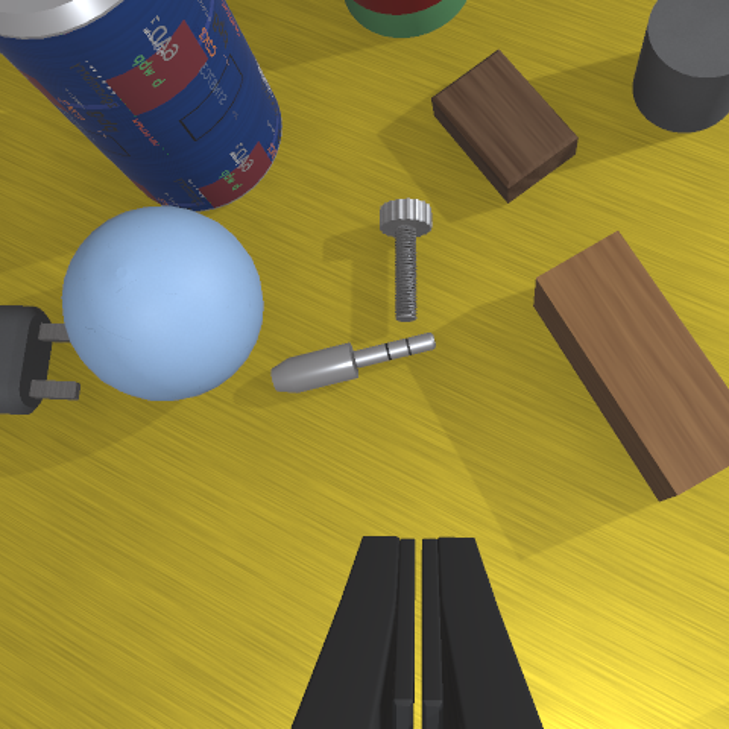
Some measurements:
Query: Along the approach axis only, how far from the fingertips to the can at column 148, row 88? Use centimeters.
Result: About 14.1 cm.
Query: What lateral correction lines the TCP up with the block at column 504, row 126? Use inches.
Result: Right: 1.2 in.
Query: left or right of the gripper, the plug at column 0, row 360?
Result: Left.
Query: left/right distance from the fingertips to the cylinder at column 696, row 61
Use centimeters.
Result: Right: 9.0 cm.
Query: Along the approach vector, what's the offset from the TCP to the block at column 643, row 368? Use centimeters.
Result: About 13.0 cm.
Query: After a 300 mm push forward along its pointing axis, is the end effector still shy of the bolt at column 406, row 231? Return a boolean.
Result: False
